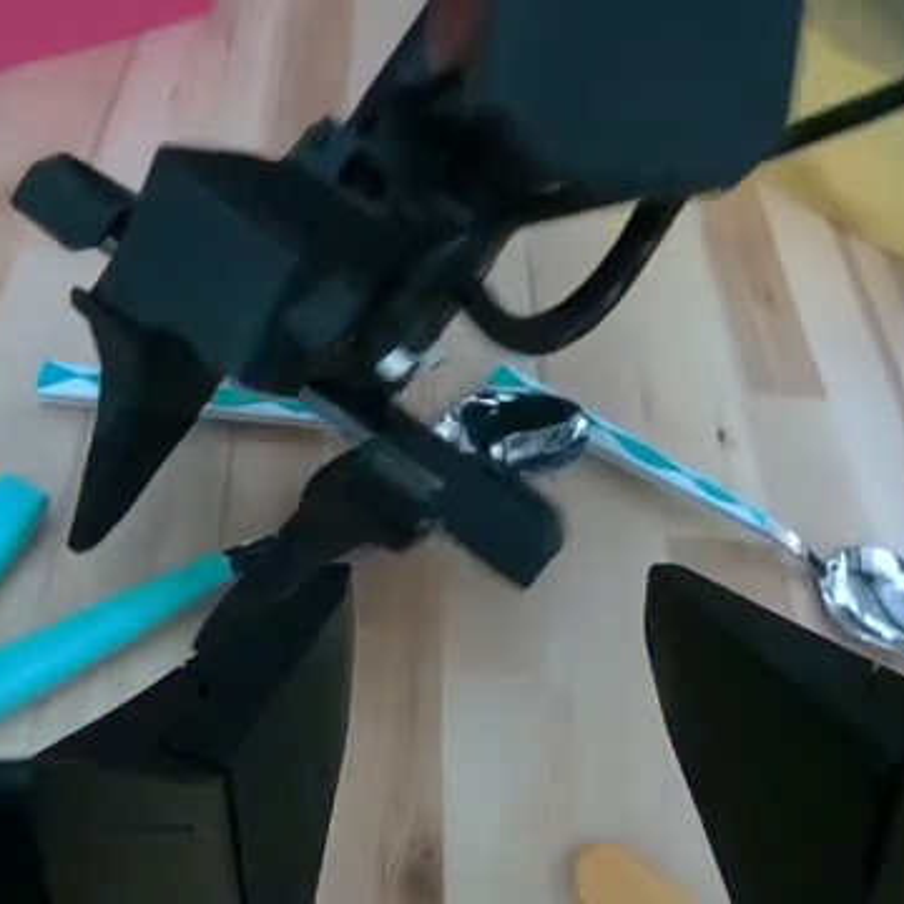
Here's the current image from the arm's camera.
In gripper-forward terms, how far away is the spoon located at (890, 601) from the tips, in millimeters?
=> 159
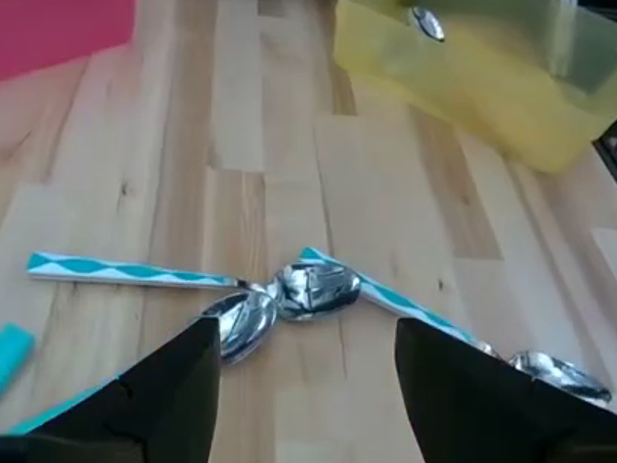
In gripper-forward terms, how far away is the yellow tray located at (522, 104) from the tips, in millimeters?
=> 320
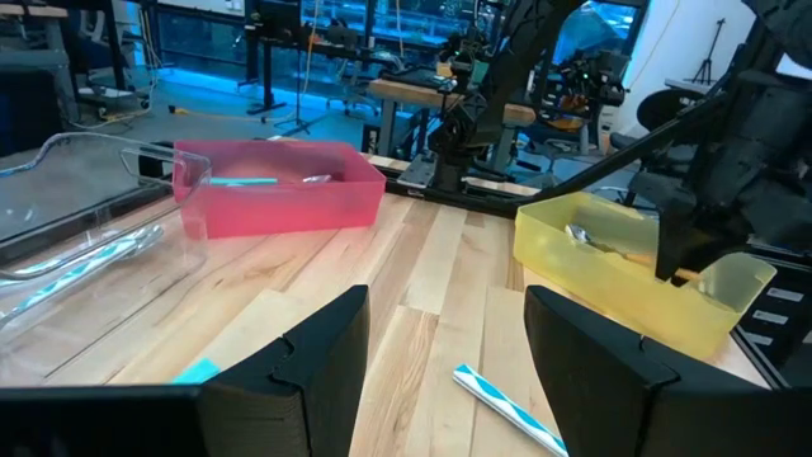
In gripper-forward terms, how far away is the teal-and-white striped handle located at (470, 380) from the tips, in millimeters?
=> 171
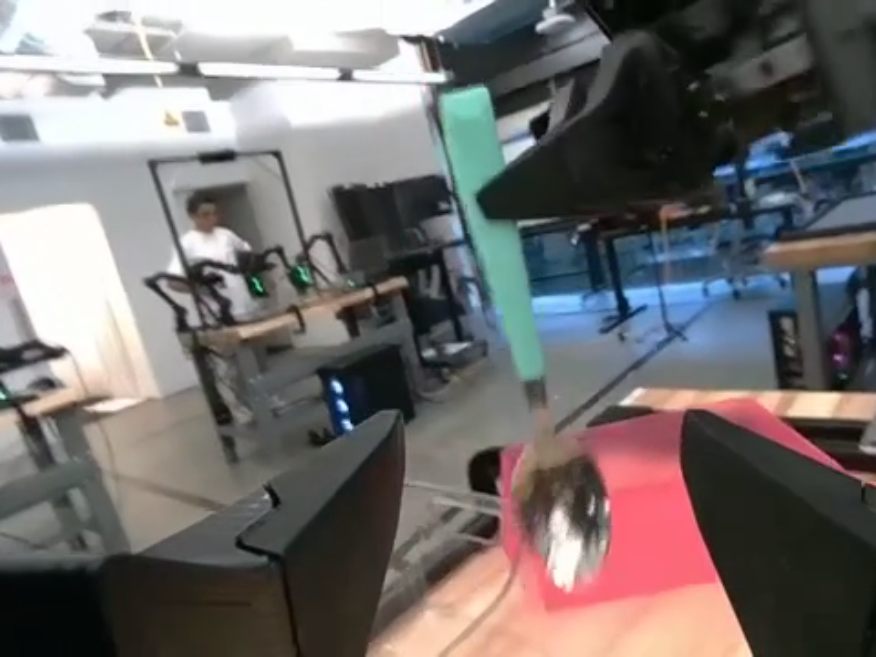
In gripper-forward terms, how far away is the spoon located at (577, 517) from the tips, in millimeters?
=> 60
